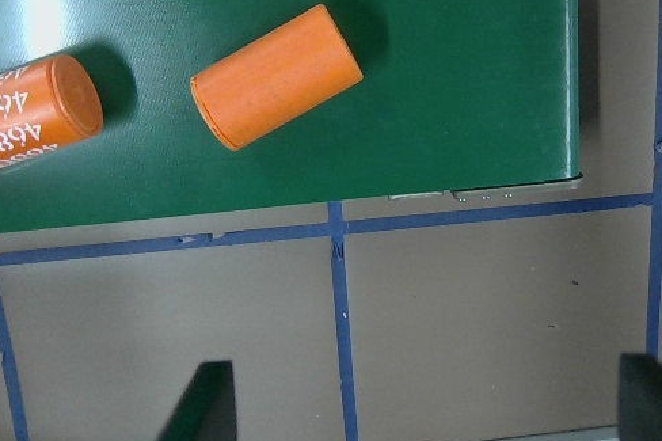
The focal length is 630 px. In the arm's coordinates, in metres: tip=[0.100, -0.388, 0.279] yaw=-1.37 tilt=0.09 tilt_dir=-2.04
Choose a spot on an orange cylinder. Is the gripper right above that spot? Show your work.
Orange cylinder: at (22, 113)
Where the gripper would land: (372, 182)
Gap right in the image: about -0.182 m
Gap up in the image: about 0.049 m
Image right, in the arm's axes = (cos(yaw), sin(yaw)) = (cos(-1.37), sin(-1.37)) = (0.199, -0.980)
Image up, in the arm's axes = (-sin(yaw), cos(yaw)) = (0.980, 0.199)
Move = gap right * image right + gap up * image up = -0.182 * (0.199, -0.980) + 0.049 * (0.980, 0.199) = (0.012, 0.188) m
New position = tip + move = (0.100, -0.388) + (0.012, 0.188) = (0.112, -0.200) m
Distance to move = sqrt(0.012^2 + 0.188^2) = 0.188 m
Lined up (within 0.02 m)? 0.188 >= 0.02, so no
